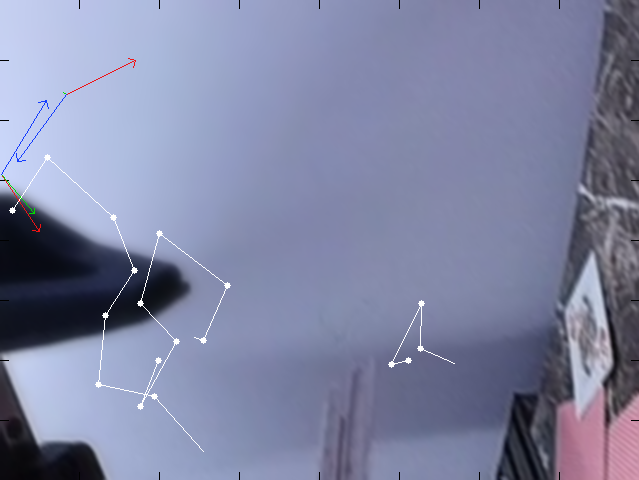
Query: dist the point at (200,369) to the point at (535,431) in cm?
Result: 27.6
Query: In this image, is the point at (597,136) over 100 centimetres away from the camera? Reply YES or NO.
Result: NO
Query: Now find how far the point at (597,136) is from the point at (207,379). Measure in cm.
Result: 37.1
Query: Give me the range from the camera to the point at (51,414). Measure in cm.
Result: 70.1
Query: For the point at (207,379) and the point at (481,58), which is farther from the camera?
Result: point at (207,379)
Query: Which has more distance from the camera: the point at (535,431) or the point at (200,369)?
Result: point at (200,369)
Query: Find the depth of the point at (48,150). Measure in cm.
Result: 59.3
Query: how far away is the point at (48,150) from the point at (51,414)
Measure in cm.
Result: 25.3
